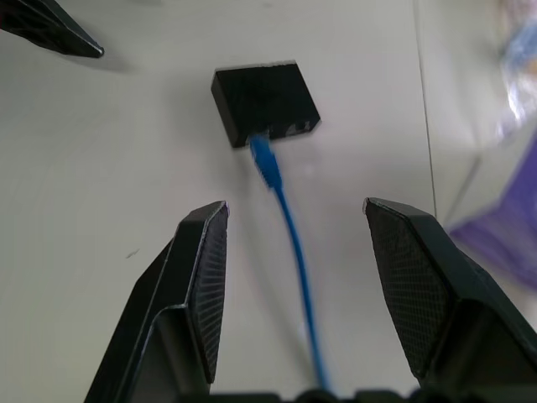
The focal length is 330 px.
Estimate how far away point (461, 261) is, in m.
0.065
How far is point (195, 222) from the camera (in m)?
0.078
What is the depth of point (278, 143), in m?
0.196
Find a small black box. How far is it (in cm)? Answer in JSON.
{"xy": [263, 98], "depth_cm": 19.2}
